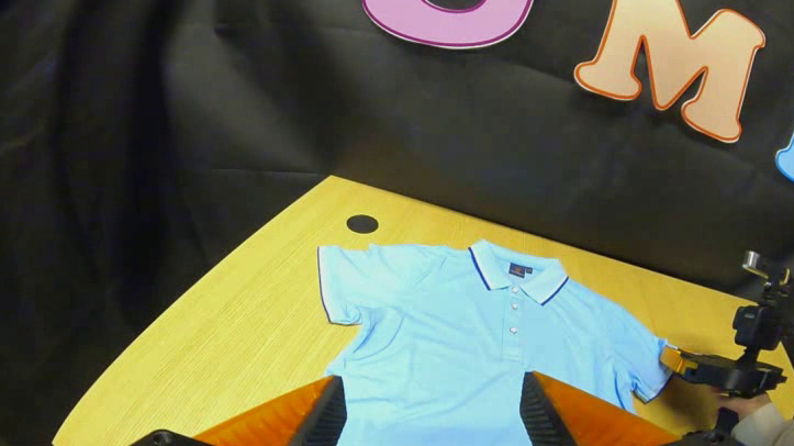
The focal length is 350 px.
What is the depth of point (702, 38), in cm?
34.8
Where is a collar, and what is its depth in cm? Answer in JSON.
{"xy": [544, 283], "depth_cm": 51.7}
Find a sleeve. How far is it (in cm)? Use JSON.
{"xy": [368, 276], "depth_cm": 46.1}
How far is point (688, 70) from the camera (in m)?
0.392
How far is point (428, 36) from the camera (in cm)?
45.9
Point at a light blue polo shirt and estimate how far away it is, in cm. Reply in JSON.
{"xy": [436, 309], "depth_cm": 43.7}
